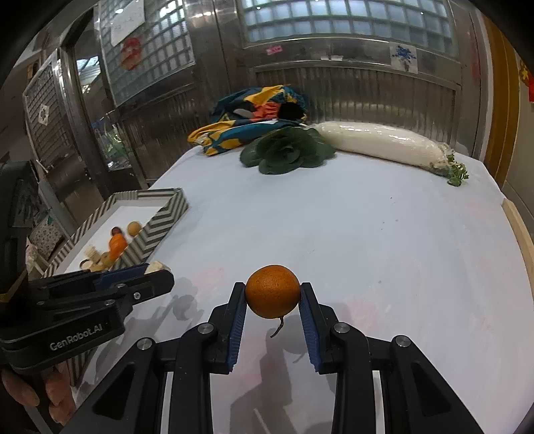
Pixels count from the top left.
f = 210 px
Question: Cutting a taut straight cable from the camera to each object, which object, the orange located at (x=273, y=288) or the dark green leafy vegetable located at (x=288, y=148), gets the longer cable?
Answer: the dark green leafy vegetable

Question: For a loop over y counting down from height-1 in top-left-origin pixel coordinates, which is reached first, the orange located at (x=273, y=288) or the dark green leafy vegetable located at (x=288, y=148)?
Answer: the orange

